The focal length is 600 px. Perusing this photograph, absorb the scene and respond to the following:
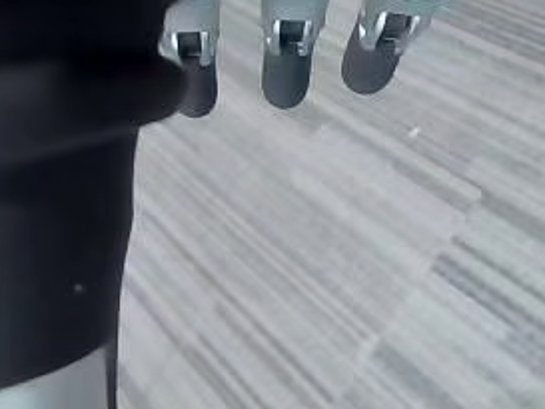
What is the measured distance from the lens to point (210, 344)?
85.2 cm

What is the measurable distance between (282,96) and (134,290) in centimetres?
81.5

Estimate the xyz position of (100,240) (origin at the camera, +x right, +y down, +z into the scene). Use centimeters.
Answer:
(-1.7, 0.4, 5.9)

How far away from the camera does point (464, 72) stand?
717mm

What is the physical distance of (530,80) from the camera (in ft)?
2.209

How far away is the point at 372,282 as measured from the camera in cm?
73.0

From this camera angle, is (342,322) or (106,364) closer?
(106,364)

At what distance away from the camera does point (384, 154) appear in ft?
2.474

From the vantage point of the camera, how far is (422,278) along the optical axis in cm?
69.6

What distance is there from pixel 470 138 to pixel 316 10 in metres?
0.580

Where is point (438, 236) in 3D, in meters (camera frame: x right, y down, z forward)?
(0.182, 0.037, 0.697)

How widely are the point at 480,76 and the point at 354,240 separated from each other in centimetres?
23.0

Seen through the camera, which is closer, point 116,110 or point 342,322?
point 116,110

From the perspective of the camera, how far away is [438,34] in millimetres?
745

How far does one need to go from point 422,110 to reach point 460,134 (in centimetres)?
5.6

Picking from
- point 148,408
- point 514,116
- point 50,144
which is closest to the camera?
point 50,144

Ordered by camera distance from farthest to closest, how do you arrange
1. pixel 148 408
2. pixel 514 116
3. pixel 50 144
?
1. pixel 148 408
2. pixel 514 116
3. pixel 50 144

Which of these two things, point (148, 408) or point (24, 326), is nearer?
point (24, 326)

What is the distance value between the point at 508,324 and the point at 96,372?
0.637 metres

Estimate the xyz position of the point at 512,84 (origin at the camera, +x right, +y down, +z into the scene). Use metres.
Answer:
(0.252, -0.127, 0.684)

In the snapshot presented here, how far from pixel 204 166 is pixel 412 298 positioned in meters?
0.384

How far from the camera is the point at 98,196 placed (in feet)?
0.190

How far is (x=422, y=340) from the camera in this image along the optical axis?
0.682 metres
